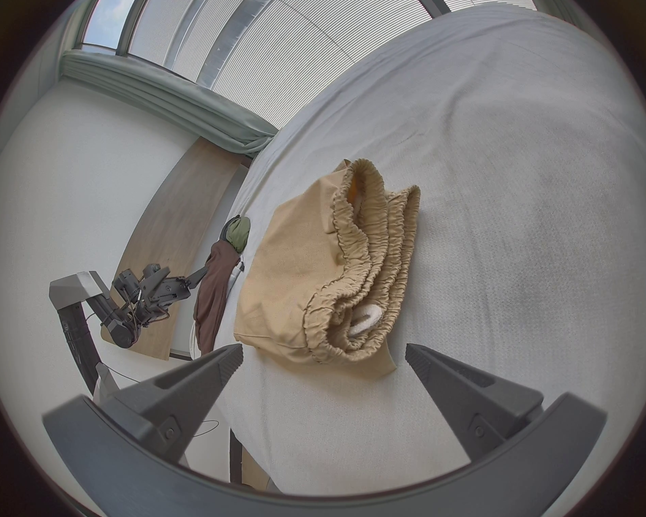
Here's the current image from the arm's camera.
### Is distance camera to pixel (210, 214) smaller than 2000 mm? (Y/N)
Y

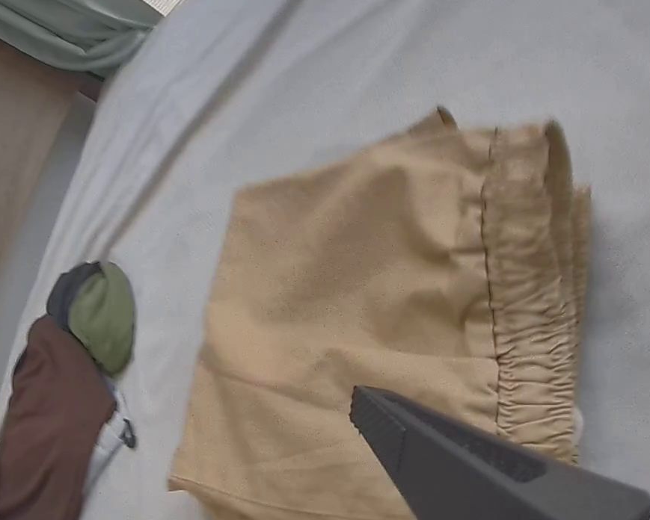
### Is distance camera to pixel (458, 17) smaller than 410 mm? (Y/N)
Y

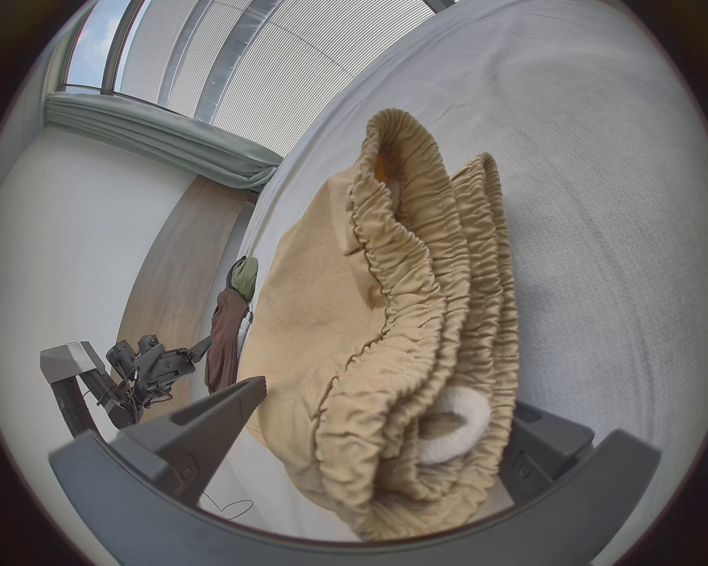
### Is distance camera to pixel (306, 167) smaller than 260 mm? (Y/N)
N

